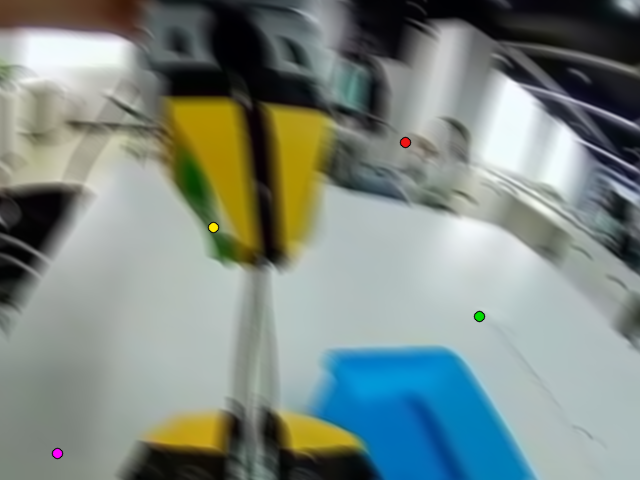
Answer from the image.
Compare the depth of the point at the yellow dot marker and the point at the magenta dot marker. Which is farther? The point at the magenta dot marker
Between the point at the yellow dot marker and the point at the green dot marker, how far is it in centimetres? 46.2 centimeters
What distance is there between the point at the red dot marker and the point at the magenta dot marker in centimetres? 470.4 centimeters
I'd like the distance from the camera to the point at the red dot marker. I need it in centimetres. 440.1 centimeters
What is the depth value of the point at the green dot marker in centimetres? 44.5 centimeters
